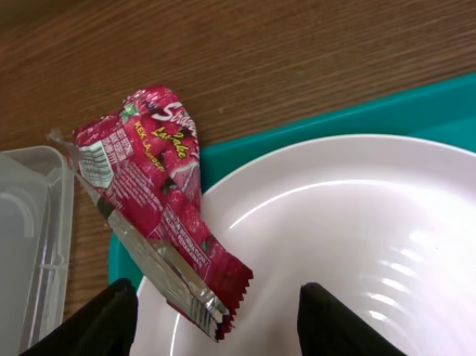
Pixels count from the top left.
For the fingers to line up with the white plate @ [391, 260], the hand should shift 72 mm right.
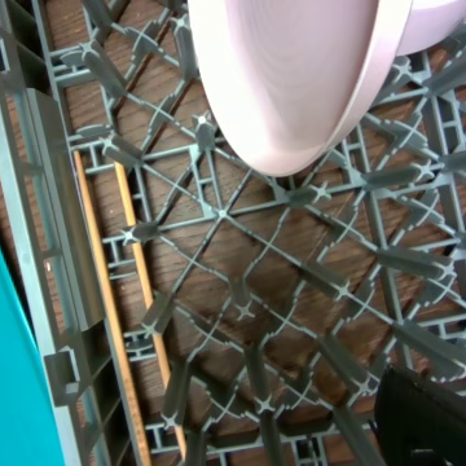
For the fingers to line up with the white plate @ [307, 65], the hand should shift 59 mm right.
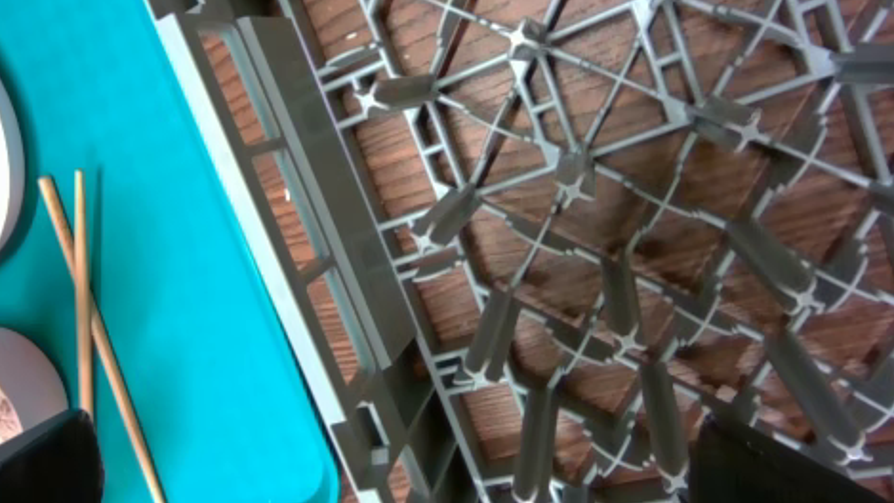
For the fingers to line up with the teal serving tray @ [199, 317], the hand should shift 115 mm left.
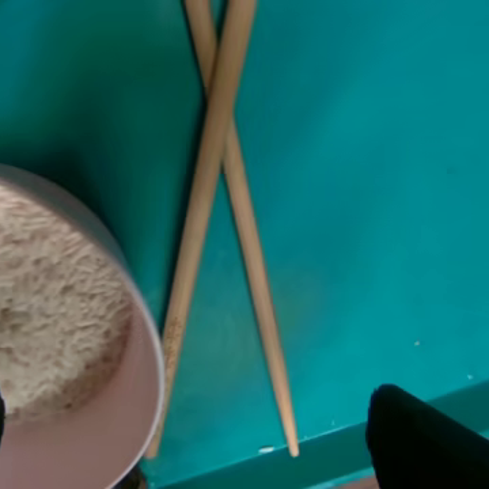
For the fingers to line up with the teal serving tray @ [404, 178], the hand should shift 75 mm right.
